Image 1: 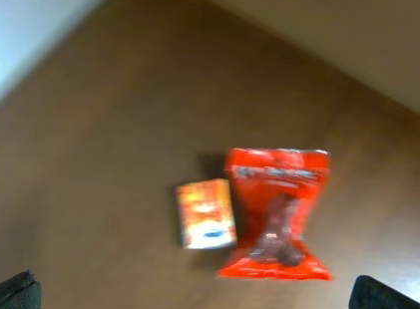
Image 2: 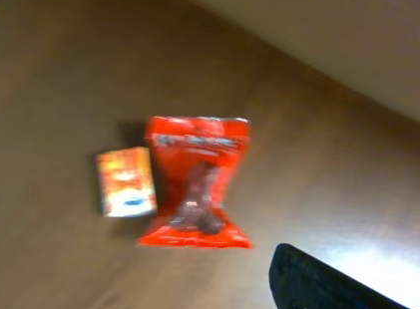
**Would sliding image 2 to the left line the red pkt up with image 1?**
no

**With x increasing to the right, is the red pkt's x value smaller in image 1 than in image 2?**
no

